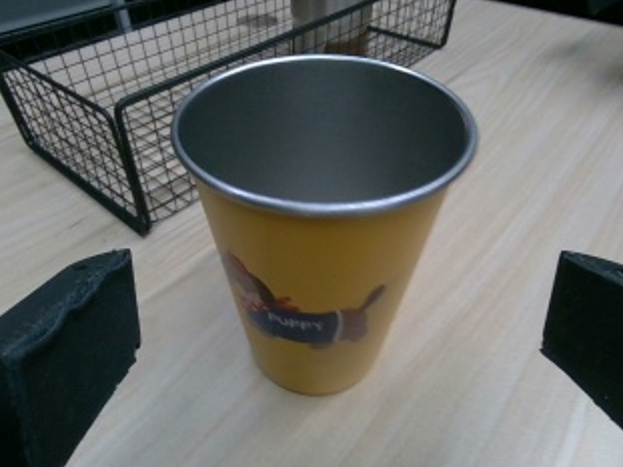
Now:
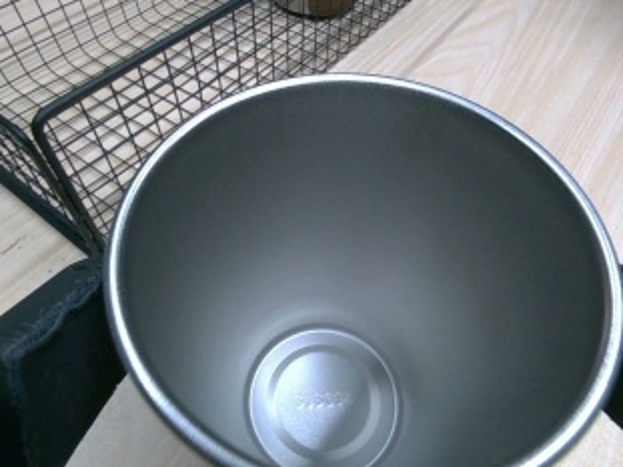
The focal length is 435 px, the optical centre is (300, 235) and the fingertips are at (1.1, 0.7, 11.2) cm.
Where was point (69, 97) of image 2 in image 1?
[151, 88]
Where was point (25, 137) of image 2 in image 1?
[107, 114]
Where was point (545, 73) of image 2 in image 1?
[520, 117]
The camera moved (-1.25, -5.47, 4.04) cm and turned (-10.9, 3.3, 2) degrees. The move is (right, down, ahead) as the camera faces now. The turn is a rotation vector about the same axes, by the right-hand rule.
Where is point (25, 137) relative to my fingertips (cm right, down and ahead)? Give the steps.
In image 1: (107, 114)
Lens distortion: small
With the camera's turn undone = (107, 114) rotated by (10.9, -3.3, -2) degrees = (54, 22)
Parallax in y = 22 − 137 = -115 px
Pixels from centre = 22 − 235 = -213 px
Depth = (focal length × move down − pixels from centre × move ahead) ÷ parallax = (435 × (-5.47) − (-213) × 4.04) ÷ (-115) = (-2379.45 − (-860.52)) ÷ (-115) = -1518.93 ÷ (-115) = 13.2 cm
Right of the camera = (x − centre x) × depth ÷ focal length = (25 − 300) × 13.2 ÷ 435 = -8.3 cm
Down from the camera = (y − centre y) × depth ÷ focal length = (137 − 235) × 13.2 ÷ 435 = -3.0 cm
From the fingertips = (right, down, depth) − fingertips = (-8.3, -3.0, 13.2) − (1.1, 0.7, 11.2) = (-9.4, -3.7, 2.0) cm
Is that point where the fingertips would close? no
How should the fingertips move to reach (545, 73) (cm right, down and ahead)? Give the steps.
In image 1: (520, 117)
Lens distortion: small
With the camera's turn undone = (520, 117) rotated by (10.9, -3.3, -2) degrees = (498, 19)
Parallax in y = 19 − 73 = -54 px
Pixels from centre = 19 − 235 = -216 px
Depth = (focal length × move down − pixels from centre × move ahead) ÷ parallax = (435 × (-5.47) − (-216) × 4.04) ÷ (-54) = (-2379.45 − (-872.64)) ÷ (-54) = -1506.81 ÷ (-54) = 27.9 cm
Right of the camera ≈ 15.9 cm
Down from the camera ≈ -10.6 cm
From the fingertips = (right, down, depth) − fingertips = (15.9, -10.6, 27.9) − (1.1, 0.7, 11.2) = (14.8, -11.3, 16.7) cm
Is that point where the fingertips would close? no
